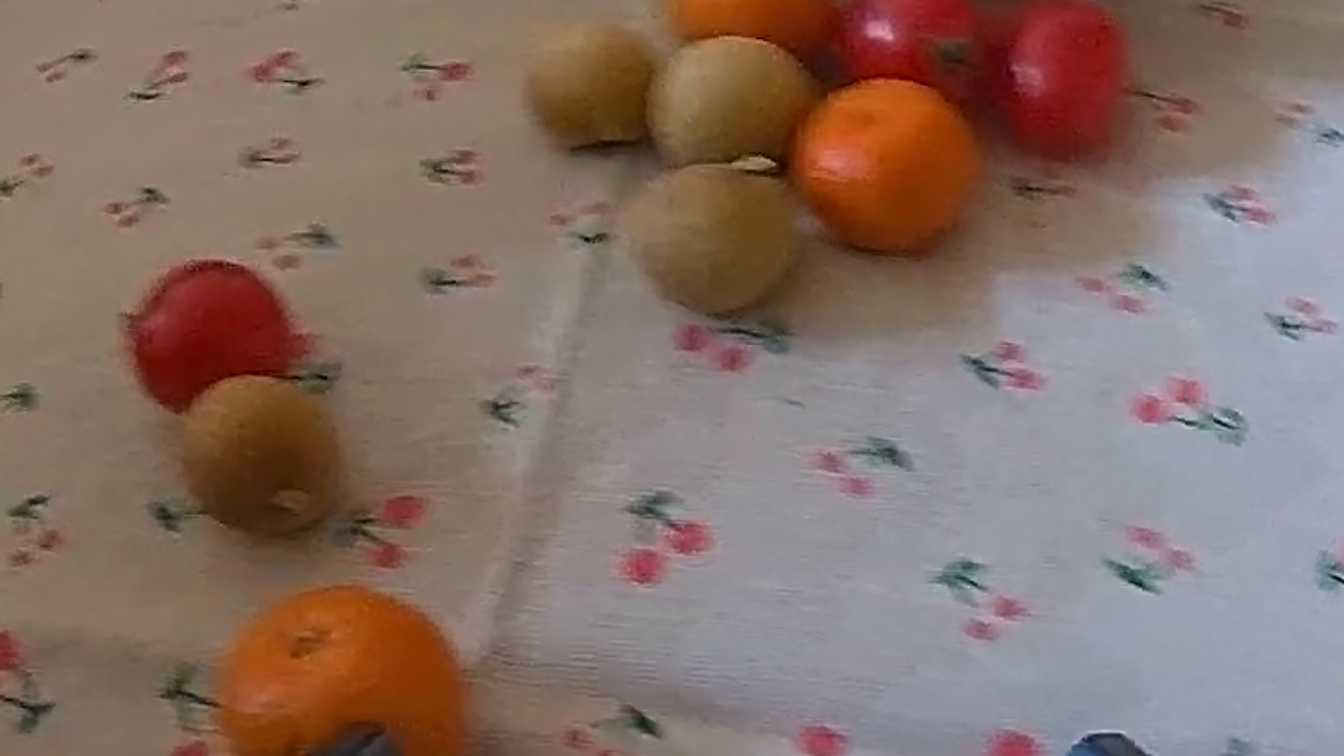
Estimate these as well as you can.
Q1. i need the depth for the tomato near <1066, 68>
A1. The photo places the tomato near <1066, 68> at a depth of 24.8 cm.

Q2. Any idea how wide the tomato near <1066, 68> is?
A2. The breadth of the tomato near <1066, 68> is about 2.5 cm.

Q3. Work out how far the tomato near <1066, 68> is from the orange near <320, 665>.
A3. The vector from the tomato near <1066, 68> to the orange near <320, 665> has a length of 17.7 cm.

